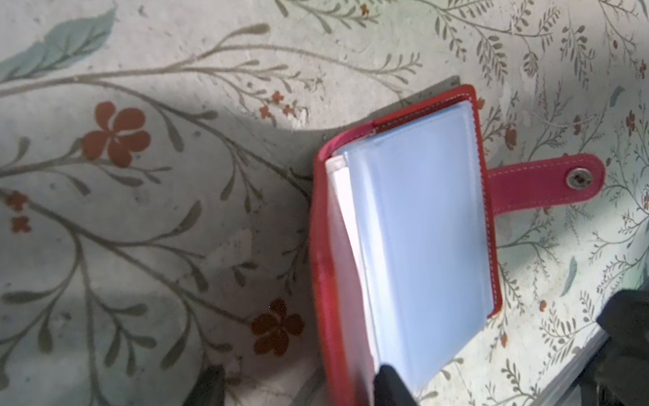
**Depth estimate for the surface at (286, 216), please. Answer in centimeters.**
12.6 centimeters or so.

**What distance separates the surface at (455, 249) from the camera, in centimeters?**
That's 16.9 centimeters.

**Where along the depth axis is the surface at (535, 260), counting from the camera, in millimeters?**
Maybe 238 millimeters.

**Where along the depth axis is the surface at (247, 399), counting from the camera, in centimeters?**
About 12.5 centimeters.

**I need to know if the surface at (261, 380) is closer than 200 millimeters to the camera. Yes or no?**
Yes

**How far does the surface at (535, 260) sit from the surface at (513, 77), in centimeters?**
Close to 9.9 centimeters.

